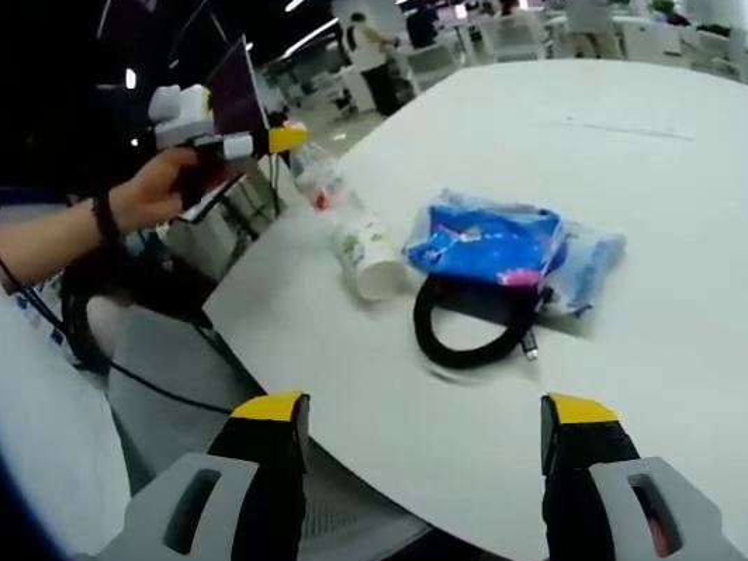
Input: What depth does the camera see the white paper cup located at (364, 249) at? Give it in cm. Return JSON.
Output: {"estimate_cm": 29.5}
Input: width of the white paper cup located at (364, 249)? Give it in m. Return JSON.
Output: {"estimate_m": 0.059}
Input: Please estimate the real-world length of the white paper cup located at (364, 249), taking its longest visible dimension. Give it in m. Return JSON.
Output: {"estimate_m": 0.100}
